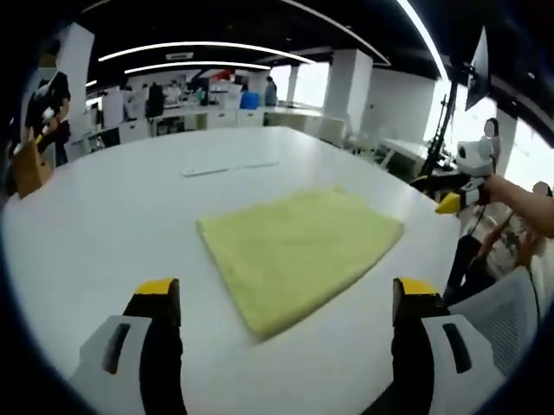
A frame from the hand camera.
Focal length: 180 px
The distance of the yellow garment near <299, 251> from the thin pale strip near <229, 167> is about 34.9 cm.
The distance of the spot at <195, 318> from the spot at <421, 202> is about 67.3 cm.
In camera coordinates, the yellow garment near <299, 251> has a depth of 27.3 cm.
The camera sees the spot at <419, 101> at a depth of 283.8 cm.
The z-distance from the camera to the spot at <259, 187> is 43.3 cm.
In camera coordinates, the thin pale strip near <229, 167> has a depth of 51.1 cm.
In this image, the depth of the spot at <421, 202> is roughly 50.0 cm.
